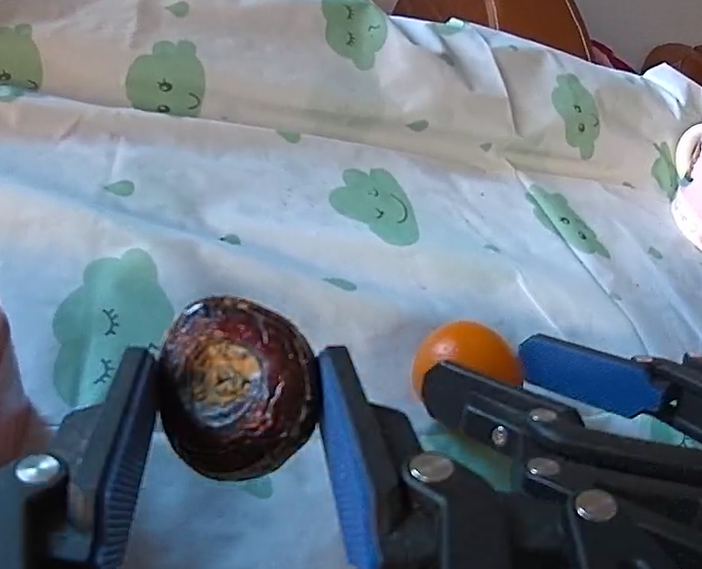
Input: Can you tell me which is farther away, the surface at (76,506) or the dark wrinkly fruit located at (238,387)?
Output: dark wrinkly fruit located at (238,387)
Input: In terms of distance from the camera, by what margin does the surface at (486,149) exceed the surface at (172,98), in metres? Number only.
Output: 0.064
Input: The surface at (389,201): more than 0.12 m from the lens or not?
Output: Yep
Input: Determine the distance from the dark wrinkly fruit located at (238,387) to the surface at (583,480). [metres] Number only.
Output: 0.072
Input: Depth of the surface at (74,134) from the viewer, in metres? Number only.
Output: 0.240
Input: What's the range from the camera to the surface at (558,545), in metres? Number only.
Output: 0.074
Input: At what distance from the camera does the surface at (583,480) appear, in metres? Number only.
Output: 0.097
